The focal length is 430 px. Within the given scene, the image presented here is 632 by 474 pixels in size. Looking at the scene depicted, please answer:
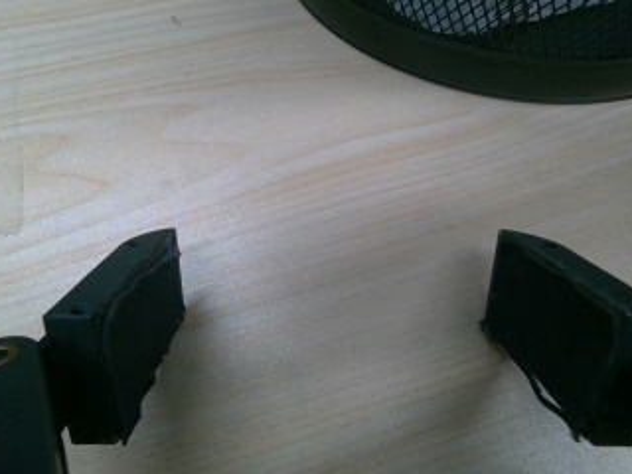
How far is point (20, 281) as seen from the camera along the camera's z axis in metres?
0.117

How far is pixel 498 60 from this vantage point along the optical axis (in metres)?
0.141

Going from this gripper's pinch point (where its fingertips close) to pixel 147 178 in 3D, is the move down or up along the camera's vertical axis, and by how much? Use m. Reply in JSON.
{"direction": "up", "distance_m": 0.026}

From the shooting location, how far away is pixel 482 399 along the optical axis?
0.357 ft

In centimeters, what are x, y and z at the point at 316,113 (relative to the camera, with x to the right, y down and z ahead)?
(0.0, -4.3, 15.1)

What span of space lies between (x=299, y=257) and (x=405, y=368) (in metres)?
0.042

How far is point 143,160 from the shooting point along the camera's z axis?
0.453 feet

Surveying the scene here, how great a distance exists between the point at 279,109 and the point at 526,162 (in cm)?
8.5

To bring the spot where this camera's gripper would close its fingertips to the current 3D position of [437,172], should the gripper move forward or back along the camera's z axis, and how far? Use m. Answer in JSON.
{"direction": "forward", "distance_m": 0.027}

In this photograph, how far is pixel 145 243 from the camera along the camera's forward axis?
0.085m

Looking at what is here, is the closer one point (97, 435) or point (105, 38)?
point (97, 435)

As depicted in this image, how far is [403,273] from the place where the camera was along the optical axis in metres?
0.124

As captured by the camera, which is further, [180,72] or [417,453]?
[180,72]

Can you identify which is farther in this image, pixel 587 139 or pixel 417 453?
pixel 587 139

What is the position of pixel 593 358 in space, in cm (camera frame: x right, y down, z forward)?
(4.5, 2.0, 7.1)

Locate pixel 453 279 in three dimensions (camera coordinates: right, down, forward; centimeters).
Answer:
(3.9, 1.2, 12.4)

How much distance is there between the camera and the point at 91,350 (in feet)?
0.200

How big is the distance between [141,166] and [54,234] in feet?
0.108

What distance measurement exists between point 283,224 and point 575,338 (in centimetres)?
8.0

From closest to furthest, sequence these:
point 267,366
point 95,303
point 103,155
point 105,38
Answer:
1. point 95,303
2. point 267,366
3. point 103,155
4. point 105,38

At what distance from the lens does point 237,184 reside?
0.136m

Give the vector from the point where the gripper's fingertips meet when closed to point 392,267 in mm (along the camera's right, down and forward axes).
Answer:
(16, 1, 11)

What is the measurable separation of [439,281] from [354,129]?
60 mm

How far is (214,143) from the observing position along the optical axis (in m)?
0.143

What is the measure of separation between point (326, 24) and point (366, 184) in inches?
2.93

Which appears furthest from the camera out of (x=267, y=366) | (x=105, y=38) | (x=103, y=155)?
(x=105, y=38)

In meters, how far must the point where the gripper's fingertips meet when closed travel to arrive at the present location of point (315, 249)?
0.014
